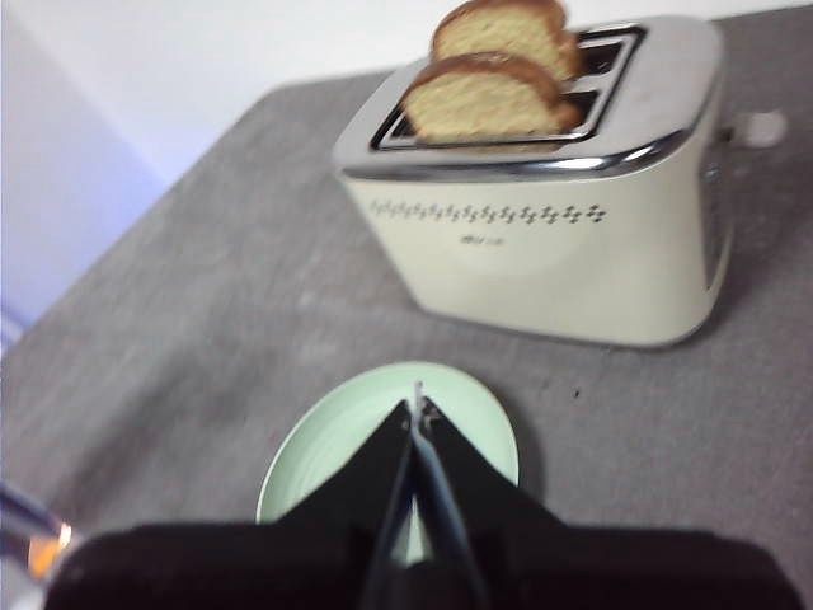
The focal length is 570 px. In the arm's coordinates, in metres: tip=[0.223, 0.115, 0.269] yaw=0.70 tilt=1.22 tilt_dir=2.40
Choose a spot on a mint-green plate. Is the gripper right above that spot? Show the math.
Mint-green plate: at (339, 422)
Going straight down, the gripper lands: below the picture
Error right in the picture ~ -0.149 m
Error up in the picture ~ 0.195 m
Picture right, in the arm's axes = (cos(yaw), sin(yaw)) = (cos(0.70), sin(0.70)) = (0.765, 0.644)
Picture up, in the arm's axes = (-sin(yaw), cos(yaw)) = (-0.644, 0.765)
Move = error right * picture right + error up * picture up = -0.149 * (0.765, 0.644) + 0.195 * (-0.644, 0.765) = (-0.240, 0.053) m
Target = tip + move = (0.223, 0.115) + (-0.240, 0.053) = (-0.017, 0.168) m
Distance to move = sqrt((-0.240)**2 + 0.053**2) = 0.246 m
Lined up (within 0.02 m)? 0.246 >= 0.02, so no
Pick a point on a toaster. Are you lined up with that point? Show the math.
Toaster: at (586, 234)
Going straight down, the gripper lands: below the picture
Error right in the picture ~ 0.065 m
Error up in the picture ~ 0.196 m
Picture right, in the arm's axes = (cos(yaw), sin(yaw)) = (cos(0.70), sin(0.70)) = (0.765, 0.644)
Picture up, in the arm's axes = (-sin(yaw), cos(yaw)) = (-0.644, 0.765)
Move = error right * picture right + error up * picture up = 0.065 * (0.765, 0.644) + 0.196 * (-0.644, 0.765) = (-0.076, 0.192) m
Target = tip + move = (0.223, 0.115) + (-0.076, 0.192) = (0.147, 0.307) m
Distance to move = sqrt((-0.076)**2 + 0.192**2) = 0.206 m
Lined up (within 0.02 m)? 0.206 >= 0.02, so no
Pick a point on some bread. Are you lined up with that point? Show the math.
Bread: at (524, 28)
Going straight down, the gripper lands: below the picture
Error right in the picture ~ 0.060 m
Error up in the picture ~ 0.296 m
Picture right, in the arm's axes = (cos(yaw), sin(yaw)) = (cos(0.70), sin(0.70)) = (0.765, 0.644)
Picture up, in the arm's axes = (-sin(yaw), cos(yaw)) = (-0.644, 0.765)
Move = error right * picture right + error up * picture up = 0.060 * (0.765, 0.644) + 0.296 * (-0.644, 0.765) = (-0.145, 0.265) m
Target = tip + move = (0.223, 0.115) + (-0.145, 0.265) = (0.078, 0.380) m
Distance to move = sqrt((-0.145)**2 + 0.265**2) = 0.302 m
Lined up (within 0.02 m)? 0.302 >= 0.02, so no
